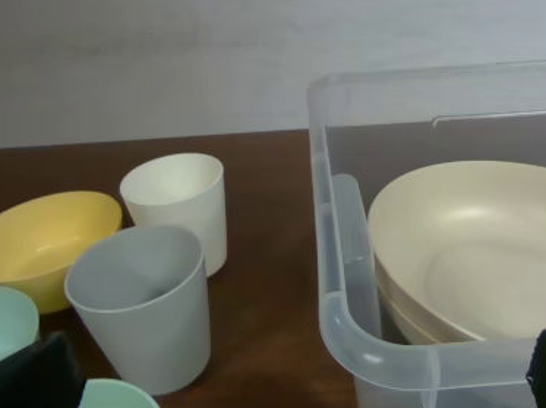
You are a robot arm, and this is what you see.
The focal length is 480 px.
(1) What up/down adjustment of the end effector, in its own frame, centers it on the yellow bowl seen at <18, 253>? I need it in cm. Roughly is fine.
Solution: 15 cm down
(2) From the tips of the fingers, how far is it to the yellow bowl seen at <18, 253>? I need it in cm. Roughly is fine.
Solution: around 39 cm
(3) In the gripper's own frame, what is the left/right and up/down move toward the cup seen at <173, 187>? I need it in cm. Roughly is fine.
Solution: 11 cm to the left / 9 cm down
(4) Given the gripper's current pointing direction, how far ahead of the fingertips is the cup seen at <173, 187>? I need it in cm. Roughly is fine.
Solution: around 27 cm
